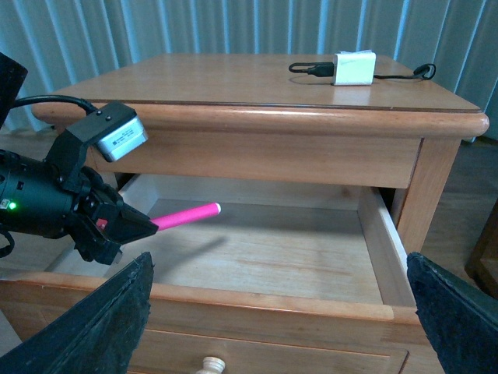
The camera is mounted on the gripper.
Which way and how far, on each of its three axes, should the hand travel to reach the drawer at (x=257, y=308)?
left by 3 millimeters, down by 112 millimeters, forward by 72 millimeters

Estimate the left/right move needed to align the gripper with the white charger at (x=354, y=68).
right by 114 millimeters

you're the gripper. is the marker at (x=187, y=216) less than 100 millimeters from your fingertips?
nope

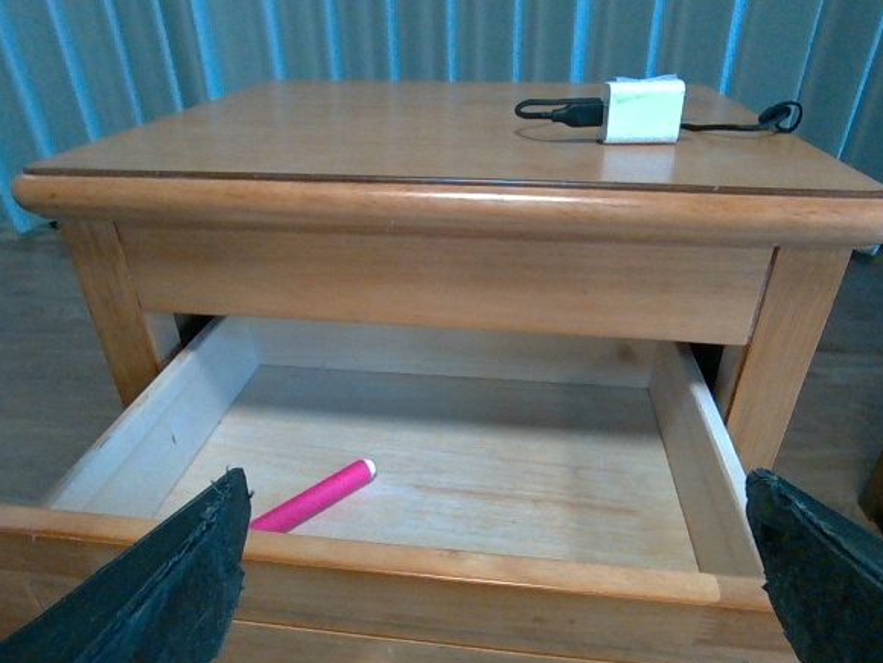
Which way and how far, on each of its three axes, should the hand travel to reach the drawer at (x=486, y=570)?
right by 10 millimeters, down by 111 millimeters, forward by 75 millimeters

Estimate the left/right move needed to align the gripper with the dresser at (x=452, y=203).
left by 1 millimeter

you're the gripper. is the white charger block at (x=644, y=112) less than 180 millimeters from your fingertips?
nope

